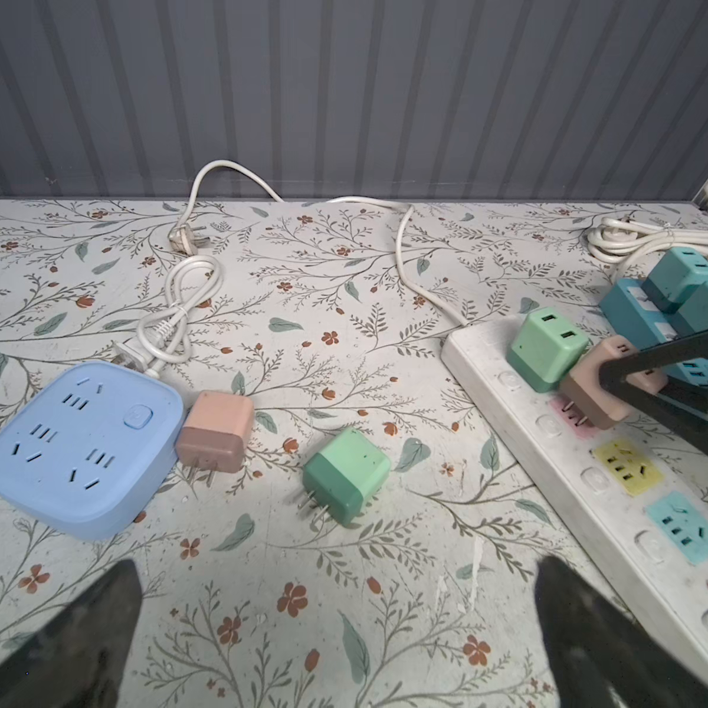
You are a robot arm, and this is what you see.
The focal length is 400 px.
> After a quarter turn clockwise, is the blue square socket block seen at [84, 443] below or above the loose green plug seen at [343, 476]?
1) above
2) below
1) above
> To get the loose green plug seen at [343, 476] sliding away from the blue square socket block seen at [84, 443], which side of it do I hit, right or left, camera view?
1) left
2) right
1) left
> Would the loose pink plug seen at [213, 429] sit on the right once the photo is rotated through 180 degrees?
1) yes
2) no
1) yes
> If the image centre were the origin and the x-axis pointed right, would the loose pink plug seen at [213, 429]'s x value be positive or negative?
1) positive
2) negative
2) negative
